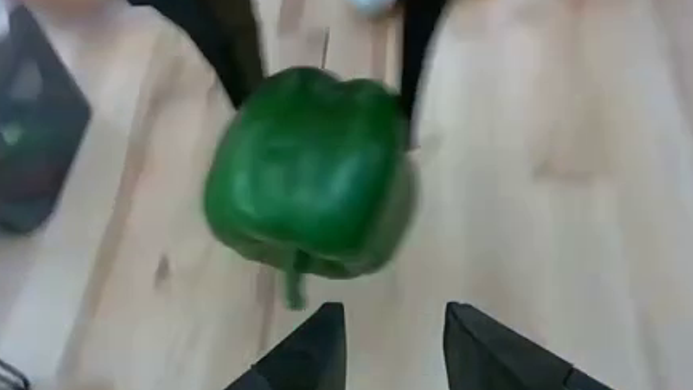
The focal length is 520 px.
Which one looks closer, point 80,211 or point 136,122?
point 80,211

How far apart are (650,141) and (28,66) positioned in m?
0.378

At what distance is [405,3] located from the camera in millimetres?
177

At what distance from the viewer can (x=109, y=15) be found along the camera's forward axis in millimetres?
456

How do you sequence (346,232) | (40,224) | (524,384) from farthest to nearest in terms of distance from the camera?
(40,224)
(346,232)
(524,384)

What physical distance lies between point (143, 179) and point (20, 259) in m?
0.092

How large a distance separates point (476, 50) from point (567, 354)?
0.213 meters

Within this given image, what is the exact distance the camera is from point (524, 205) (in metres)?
0.290

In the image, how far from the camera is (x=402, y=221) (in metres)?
0.197

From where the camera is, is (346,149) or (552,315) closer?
(346,149)

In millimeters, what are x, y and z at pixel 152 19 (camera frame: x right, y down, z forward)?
(-163, -146, 446)

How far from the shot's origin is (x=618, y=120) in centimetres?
31.1

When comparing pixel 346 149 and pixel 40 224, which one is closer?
pixel 346 149

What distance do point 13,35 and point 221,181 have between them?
0.268 m

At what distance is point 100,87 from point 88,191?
4.02 inches

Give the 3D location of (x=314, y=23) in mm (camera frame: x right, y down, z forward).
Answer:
(-25, -131, 408)

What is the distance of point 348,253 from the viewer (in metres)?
0.171

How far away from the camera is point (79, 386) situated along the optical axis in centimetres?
27.5

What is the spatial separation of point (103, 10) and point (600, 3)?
394mm

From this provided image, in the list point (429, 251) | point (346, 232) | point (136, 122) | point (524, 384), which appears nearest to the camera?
point (524, 384)

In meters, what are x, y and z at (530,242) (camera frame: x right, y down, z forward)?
(0.099, 0.026, 0.277)

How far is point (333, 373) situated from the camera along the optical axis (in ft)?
0.260

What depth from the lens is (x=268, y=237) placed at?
17.3cm
